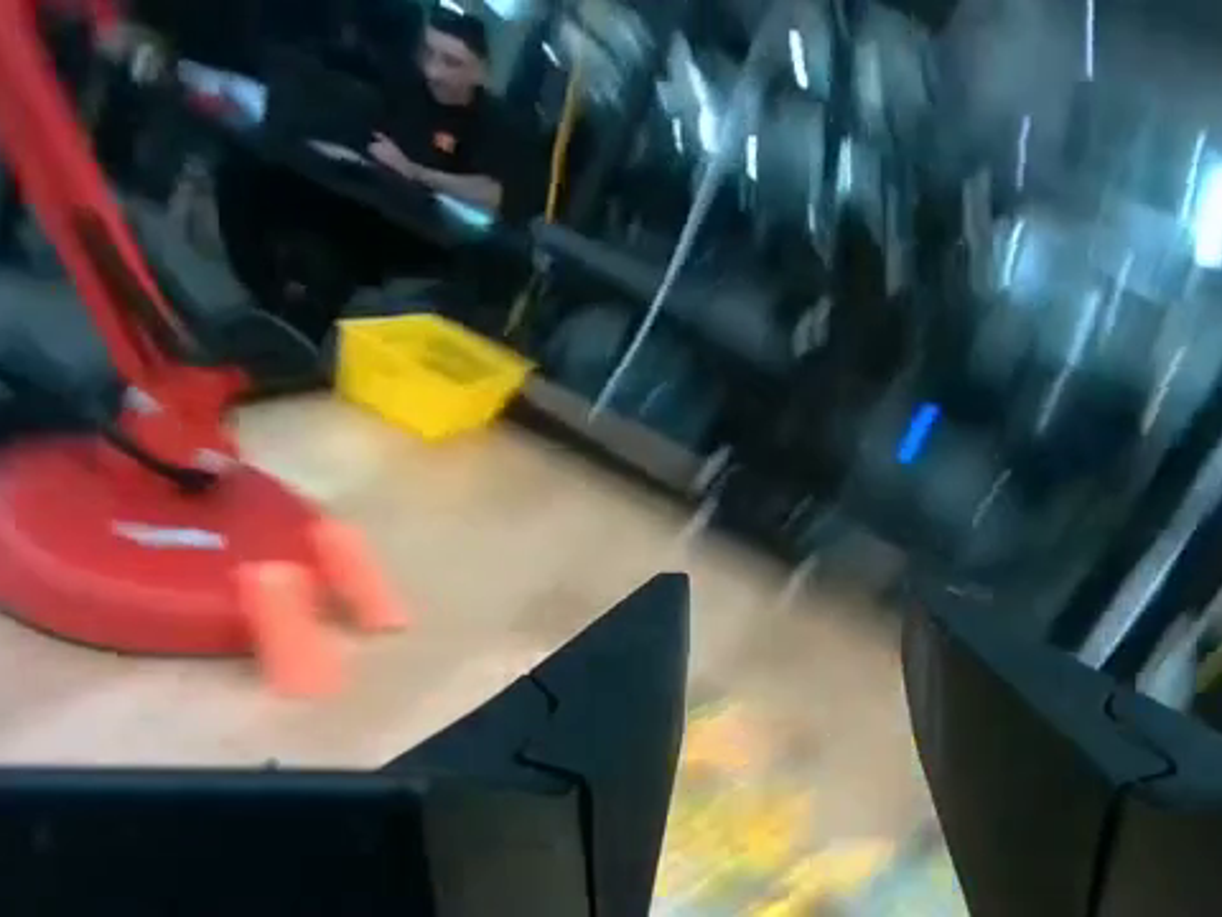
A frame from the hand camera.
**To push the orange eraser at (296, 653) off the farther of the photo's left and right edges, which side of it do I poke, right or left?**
Left

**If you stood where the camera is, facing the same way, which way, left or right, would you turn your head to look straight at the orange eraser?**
Left

